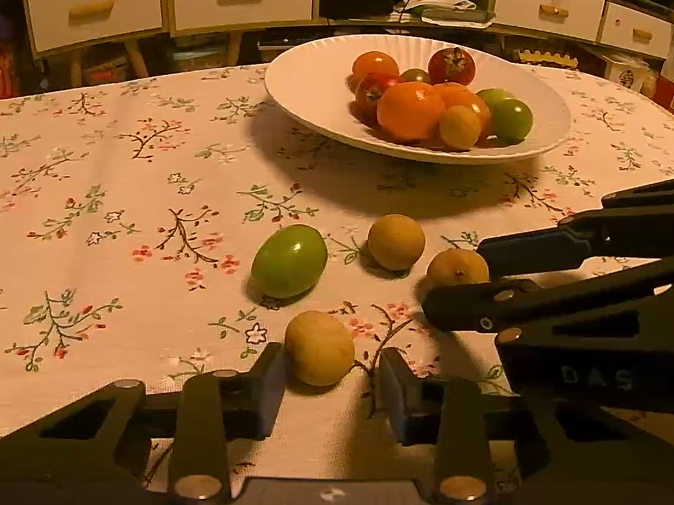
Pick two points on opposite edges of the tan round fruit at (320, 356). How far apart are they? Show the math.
Actual span ~ 3.0 cm
Edges: (315, 310), (325, 391)
Span in pixels = sqrt((325 - 315)**2 + (391 - 310)**2) = 82 px
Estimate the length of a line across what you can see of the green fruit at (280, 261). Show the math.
Actual span ~ 2.9 cm
Edges: (257, 250), (318, 280)
Span in pixels = sqrt((318 - 257)**2 + (280 - 250)**2) = 68 px
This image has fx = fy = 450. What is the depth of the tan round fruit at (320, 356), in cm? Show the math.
Distance = focal length * actual span / span in pixels = 450 * 3.0 / 82 = 16.5 cm
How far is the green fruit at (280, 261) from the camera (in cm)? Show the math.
Distance = focal length * actual span / span in pixels = 450 * 2.9 / 68 = 19.2 cm
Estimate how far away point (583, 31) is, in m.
1.243
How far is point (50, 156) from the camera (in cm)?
27.3
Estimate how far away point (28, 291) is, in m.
0.185
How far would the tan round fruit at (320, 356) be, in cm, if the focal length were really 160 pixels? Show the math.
Distance = focal length * actual span / span in pixels = 160 * 3.0 / 82 = 5.9 cm
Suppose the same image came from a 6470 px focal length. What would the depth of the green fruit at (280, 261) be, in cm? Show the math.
Distance = focal length * actual span / span in pixels = 6470 * 2.9 / 68 = 275.9 cm
